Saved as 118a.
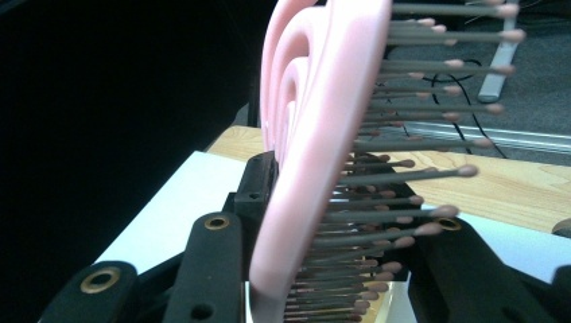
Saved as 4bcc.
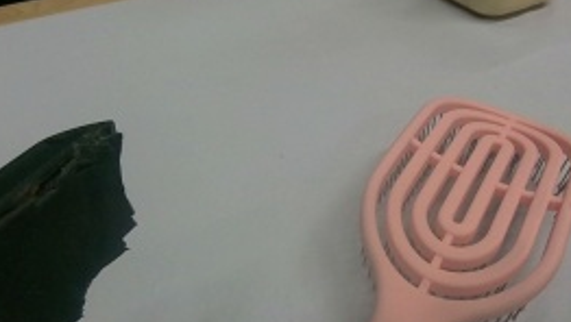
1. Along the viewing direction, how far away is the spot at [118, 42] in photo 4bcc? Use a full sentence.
The estimated depth of the spot at [118, 42] in photo 4bcc from the camera is 35.9 centimetres.
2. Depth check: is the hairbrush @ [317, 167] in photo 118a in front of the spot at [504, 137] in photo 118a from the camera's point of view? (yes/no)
Yes
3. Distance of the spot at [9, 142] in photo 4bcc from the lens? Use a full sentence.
The camera's distance to the spot at [9, 142] in photo 4bcc comes out to 28.1 centimetres.
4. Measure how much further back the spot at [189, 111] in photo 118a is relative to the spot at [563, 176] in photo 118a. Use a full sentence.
Along the optical axis, the spot at [189, 111] in photo 118a is offset behind the spot at [563, 176] in photo 118a by 75.7 centimetres.
